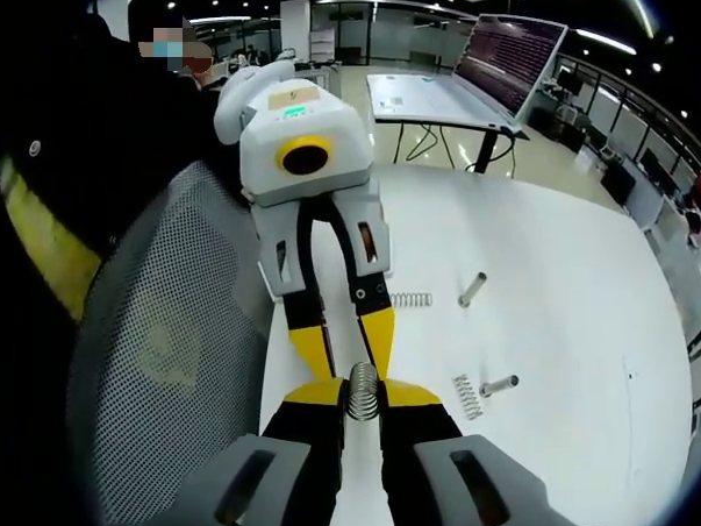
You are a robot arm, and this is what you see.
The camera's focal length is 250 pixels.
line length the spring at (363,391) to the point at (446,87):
61.6 cm
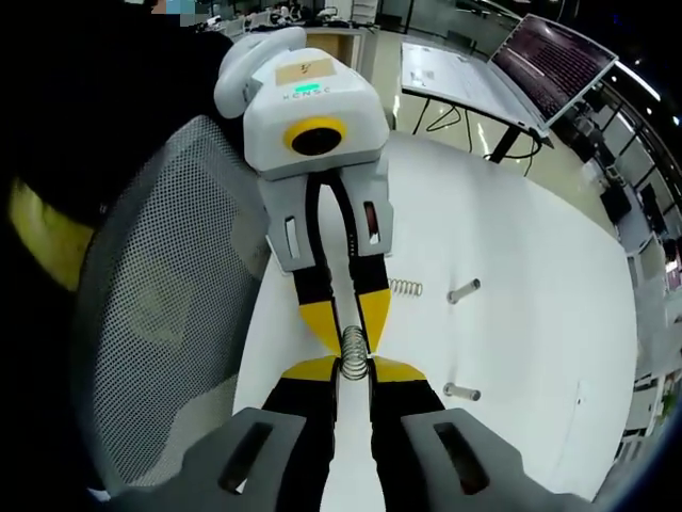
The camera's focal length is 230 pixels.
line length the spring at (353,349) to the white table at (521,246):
35.1 cm
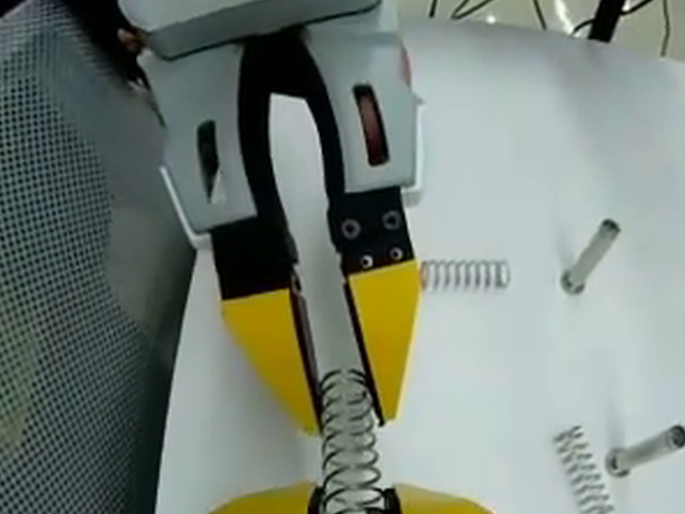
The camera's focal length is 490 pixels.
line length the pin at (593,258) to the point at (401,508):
21.0 cm
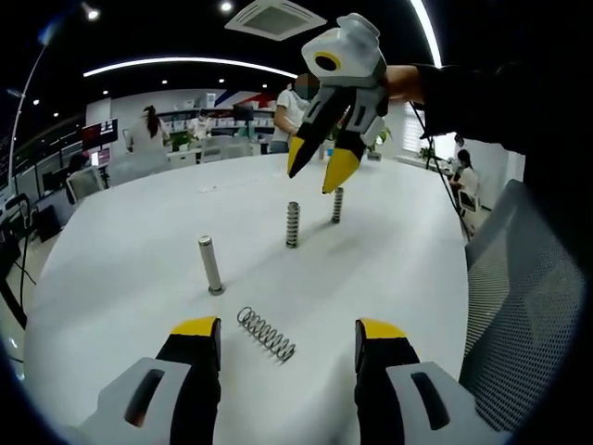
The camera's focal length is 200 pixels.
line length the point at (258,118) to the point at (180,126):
236.5 cm
